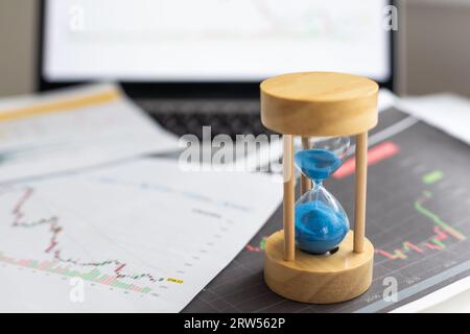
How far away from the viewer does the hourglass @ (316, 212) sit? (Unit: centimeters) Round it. 50 cm
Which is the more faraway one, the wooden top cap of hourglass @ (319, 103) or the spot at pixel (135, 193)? the spot at pixel (135, 193)
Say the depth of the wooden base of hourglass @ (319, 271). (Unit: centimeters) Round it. 49 cm
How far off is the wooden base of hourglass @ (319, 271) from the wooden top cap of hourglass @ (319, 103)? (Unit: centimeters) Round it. 8 cm
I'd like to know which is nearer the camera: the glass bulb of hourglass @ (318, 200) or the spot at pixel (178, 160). the glass bulb of hourglass @ (318, 200)
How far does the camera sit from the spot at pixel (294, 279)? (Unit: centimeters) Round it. 49 cm
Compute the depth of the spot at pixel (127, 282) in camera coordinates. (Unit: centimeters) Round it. 50 cm
